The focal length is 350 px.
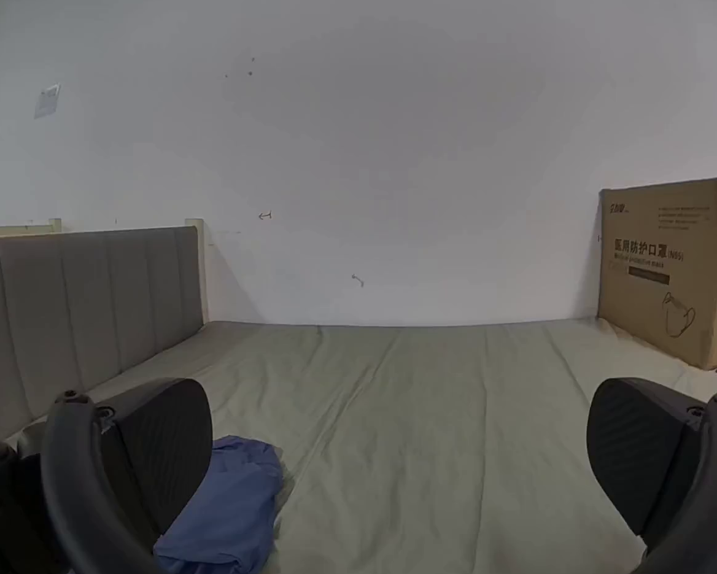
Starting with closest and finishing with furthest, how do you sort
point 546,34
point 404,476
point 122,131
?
point 404,476 < point 546,34 < point 122,131

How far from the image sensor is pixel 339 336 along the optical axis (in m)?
1.141

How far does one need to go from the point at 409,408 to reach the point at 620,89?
1.426 metres

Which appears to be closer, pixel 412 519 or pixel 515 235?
pixel 412 519

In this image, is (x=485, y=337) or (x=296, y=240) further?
(x=296, y=240)

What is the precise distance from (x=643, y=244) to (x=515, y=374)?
625 mm

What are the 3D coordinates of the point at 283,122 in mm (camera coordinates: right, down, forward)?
(-282, -575, 1136)

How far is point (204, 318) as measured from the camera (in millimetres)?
1259

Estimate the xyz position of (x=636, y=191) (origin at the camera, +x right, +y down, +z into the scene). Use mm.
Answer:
(906, -277, 864)

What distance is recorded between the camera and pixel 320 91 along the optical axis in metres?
1.101

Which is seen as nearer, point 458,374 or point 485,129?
point 458,374

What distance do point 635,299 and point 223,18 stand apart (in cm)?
188.3

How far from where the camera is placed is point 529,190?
110.7 cm

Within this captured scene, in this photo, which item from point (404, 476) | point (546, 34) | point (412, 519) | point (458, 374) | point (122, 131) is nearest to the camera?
point (412, 519)

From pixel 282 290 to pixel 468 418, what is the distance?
0.830 meters

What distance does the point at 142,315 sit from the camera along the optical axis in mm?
882

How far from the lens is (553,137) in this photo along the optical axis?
3.462 feet

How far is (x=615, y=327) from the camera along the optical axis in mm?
997

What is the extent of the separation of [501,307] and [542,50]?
100.8 cm

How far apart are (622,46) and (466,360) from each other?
1.435m

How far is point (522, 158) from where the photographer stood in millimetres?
1085

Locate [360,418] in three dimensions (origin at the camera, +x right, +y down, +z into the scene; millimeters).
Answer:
(0, 257, 655)

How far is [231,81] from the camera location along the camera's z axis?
3.673ft
